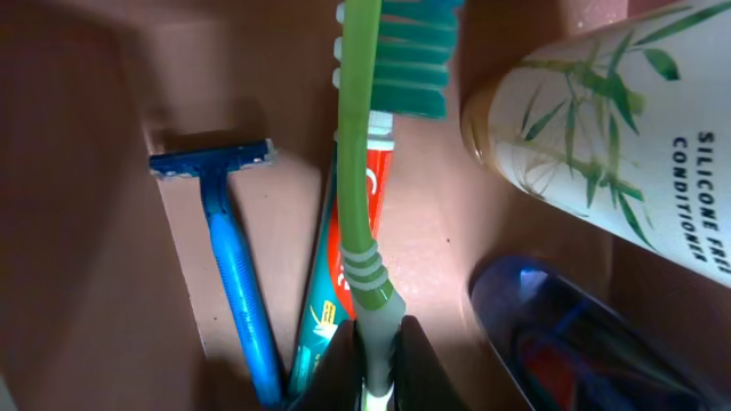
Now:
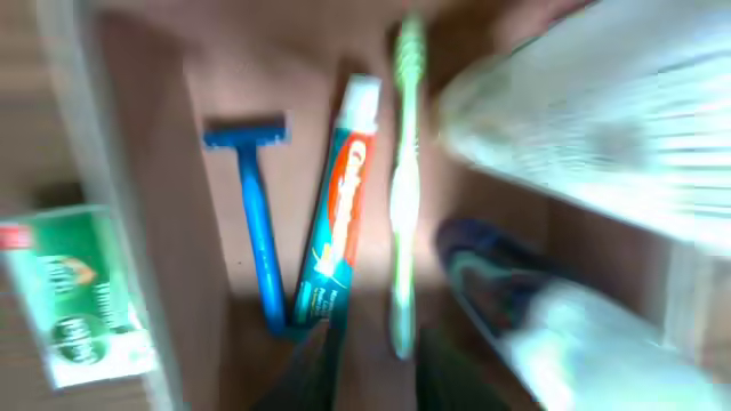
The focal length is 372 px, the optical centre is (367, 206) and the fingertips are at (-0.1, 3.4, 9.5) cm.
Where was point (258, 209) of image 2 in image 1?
[235, 258]
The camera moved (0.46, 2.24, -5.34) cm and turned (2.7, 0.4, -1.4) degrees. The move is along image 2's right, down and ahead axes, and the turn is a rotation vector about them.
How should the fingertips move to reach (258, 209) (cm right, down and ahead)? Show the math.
Match in image 1: (235, 258)
Lens distortion: small
With the camera's turn undone = (235, 258) rotated by (-2.7, -0.4, 1.4) degrees = (230, 273)
Parallax in y = 273 - 209 = 64 px
Pixels from centre = 273 - 206 = 67 px
Depth = (focal length * move down - pixels from centre * move ahead) / parallax = (372 * 2.24 - 67 * (-5.34)) / 64 = (833.28 - (-357.78)) / 64 = 1191.06 / 64 = 18.6 cm
Right of the camera = (x - centre x) * depth / focal length = (258 - 367) * 18.6 / 372 = -5.5 cm
Down from the camera = (y - centre y) * depth / focal length = (209 - 206) * 18.6 / 372 = 0.2 cm
Offset = (right, down, depth) - fingertips = (-5.5, 0.2, 18.6) - (-0.1, 3.4, 9.5) = (-5.4, -3.2, 9.1) cm
Between the fingers? no
